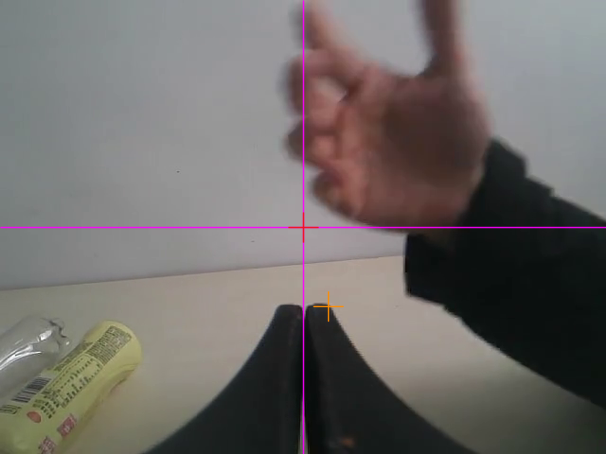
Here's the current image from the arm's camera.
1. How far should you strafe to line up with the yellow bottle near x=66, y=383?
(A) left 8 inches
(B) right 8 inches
A
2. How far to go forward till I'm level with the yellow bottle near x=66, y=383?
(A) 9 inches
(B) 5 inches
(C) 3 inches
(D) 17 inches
A
